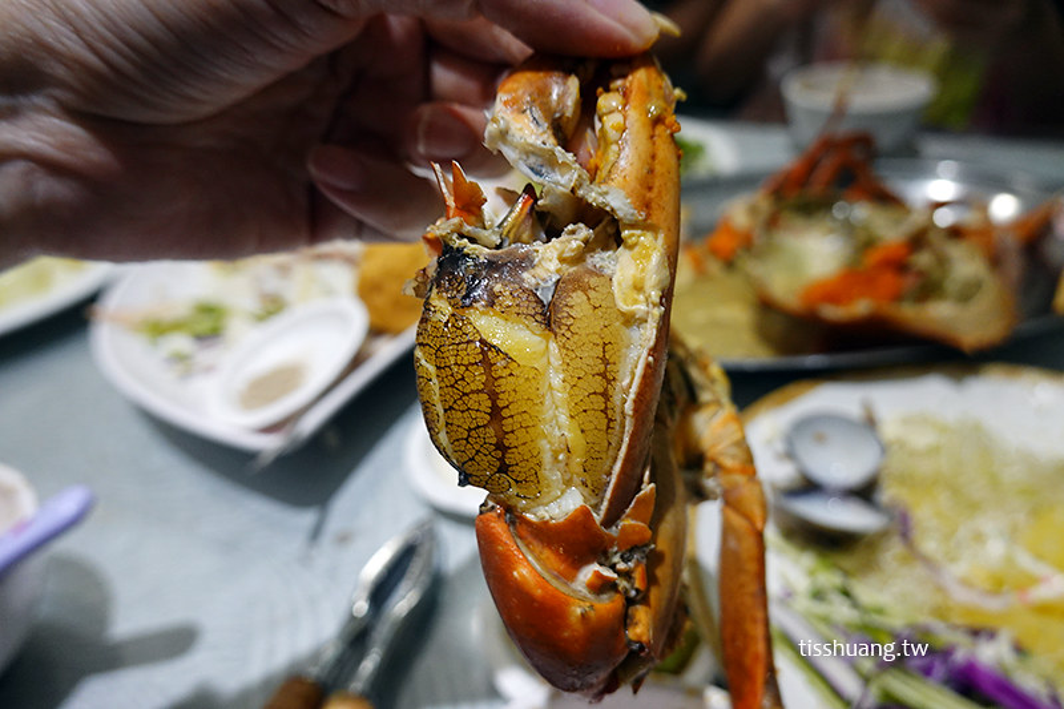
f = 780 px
- I'm wondering how far the crab shell at 569,370 is from the white plate at 196,385. (Unit: millimetres)
= 374
- What's the biggest dimension of the small white bowl at 287,362, in millimetres?
= 113
- Find which of the crab shell at 569,370 and the white plate at 196,385 lies farther from the camera.
= white plate
